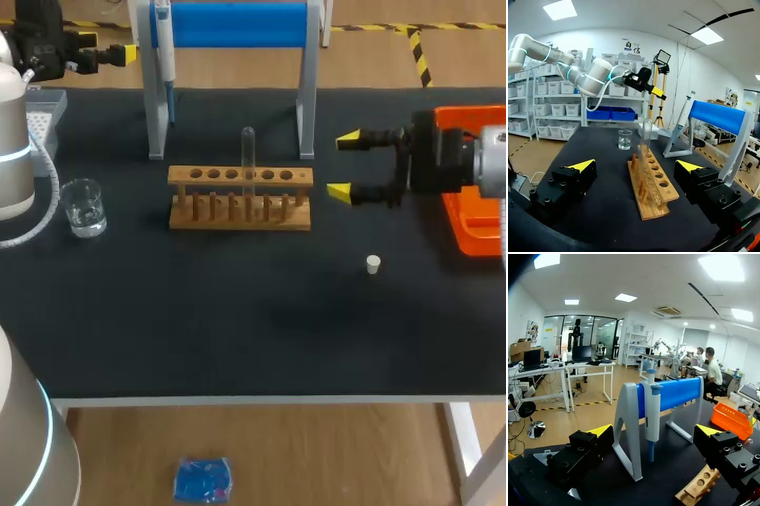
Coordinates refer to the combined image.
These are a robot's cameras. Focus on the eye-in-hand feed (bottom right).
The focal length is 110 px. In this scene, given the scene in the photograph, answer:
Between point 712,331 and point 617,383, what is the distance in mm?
5099

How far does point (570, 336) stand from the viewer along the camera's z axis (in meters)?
2.275

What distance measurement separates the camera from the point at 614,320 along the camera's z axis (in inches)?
209.12

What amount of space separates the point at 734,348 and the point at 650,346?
3979 mm

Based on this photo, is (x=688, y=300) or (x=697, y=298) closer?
(x=697, y=298)

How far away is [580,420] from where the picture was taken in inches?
57.92

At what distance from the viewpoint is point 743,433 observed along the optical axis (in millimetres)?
313

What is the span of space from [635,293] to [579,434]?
11.597 feet

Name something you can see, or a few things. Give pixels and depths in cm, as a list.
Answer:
- pipette (651, 422): 19.7 cm

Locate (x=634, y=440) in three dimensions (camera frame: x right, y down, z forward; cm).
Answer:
(-0.3, 12.2, 20.2)

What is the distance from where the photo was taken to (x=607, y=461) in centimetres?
28.5

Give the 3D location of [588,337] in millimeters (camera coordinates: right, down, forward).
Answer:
(-2328, -2088, 4972)

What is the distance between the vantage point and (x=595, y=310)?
14.616 ft

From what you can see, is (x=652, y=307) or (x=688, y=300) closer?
(x=688, y=300)

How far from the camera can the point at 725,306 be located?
64.82 inches

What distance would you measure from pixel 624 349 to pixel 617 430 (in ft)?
15.420

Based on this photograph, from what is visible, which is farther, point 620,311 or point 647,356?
point 620,311

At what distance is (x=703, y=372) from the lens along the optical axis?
2.150m
